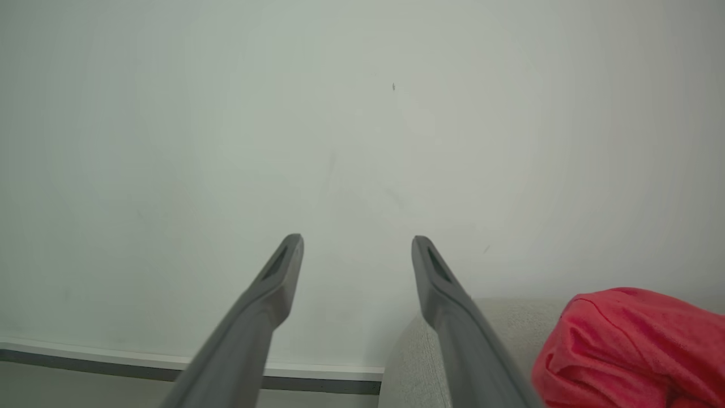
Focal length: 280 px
Can you tell how far the spot at (239, 383) is from the camera? Tell me briefly.

Close to 6.0 centimeters.

Can you tell how far the spot at (622, 334) is from the camera? Tell me briefly.

Close to 15.8 centimeters.

Can you tell how far the spot at (130, 311) is from the camera? Tell me briefly.

Close to 51.7 centimeters.

Can you tell how far the spot at (628, 213) is from the camera? Tell me briefly.

Close to 44.2 centimeters.

Can you tell how far the spot at (562, 334) is from the camera? Tell me briefly.

Close to 17.4 centimeters.

Can you tell how far the spot at (413, 90) is from the camera? Tell me briefly.

Close to 38.5 centimeters.

Range to the spot at (497, 41)? Tell me briefly.

Roughly 36.2 centimeters.

